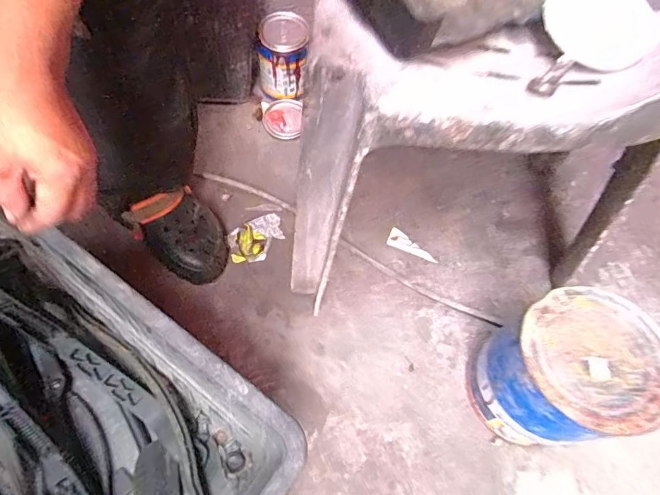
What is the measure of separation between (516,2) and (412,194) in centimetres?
42.3

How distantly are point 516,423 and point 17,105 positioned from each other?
65.4 cm

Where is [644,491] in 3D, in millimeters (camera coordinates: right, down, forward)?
(440, 343, 642)

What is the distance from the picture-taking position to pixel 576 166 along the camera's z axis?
0.94m

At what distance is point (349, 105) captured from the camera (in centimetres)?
42.5

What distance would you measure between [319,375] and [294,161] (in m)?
0.42

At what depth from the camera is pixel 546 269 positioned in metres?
0.81

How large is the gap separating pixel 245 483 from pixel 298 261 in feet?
1.00

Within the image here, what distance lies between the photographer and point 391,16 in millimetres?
389

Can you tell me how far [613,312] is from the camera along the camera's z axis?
0.55 metres

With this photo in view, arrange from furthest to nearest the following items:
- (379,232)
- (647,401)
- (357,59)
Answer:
1. (379,232)
2. (647,401)
3. (357,59)

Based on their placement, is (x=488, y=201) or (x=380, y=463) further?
(x=488, y=201)

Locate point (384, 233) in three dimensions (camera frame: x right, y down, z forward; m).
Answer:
(0.100, -0.026, 0.813)

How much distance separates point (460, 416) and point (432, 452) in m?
0.07

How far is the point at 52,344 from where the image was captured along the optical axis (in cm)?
51.6

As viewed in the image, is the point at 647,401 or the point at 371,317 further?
the point at 371,317

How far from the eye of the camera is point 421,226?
0.83 meters

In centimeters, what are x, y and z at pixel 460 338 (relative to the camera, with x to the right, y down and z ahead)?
(21.4, 15.0, 72.8)

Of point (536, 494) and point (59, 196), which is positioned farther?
point (536, 494)

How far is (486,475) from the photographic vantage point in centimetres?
63.8

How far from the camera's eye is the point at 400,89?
389 millimetres

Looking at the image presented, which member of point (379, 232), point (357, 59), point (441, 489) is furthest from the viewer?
point (379, 232)

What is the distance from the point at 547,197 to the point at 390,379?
49.2cm
